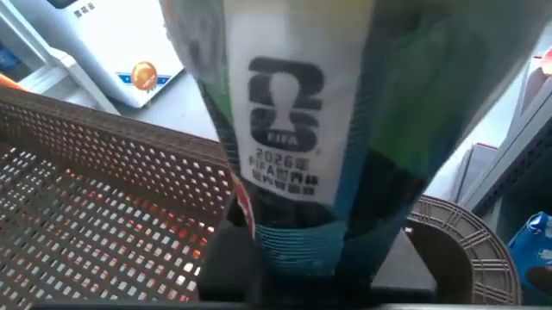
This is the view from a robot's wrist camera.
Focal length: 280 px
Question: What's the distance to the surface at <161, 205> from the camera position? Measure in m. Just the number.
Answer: 0.285

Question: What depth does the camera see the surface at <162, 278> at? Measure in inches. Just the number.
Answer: 9.7

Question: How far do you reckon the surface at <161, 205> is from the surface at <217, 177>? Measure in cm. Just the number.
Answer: 10.1

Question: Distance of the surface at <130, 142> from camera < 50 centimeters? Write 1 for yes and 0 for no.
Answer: 1

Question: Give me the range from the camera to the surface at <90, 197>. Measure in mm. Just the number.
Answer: 306

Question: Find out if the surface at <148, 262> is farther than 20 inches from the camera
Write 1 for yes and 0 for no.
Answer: 0

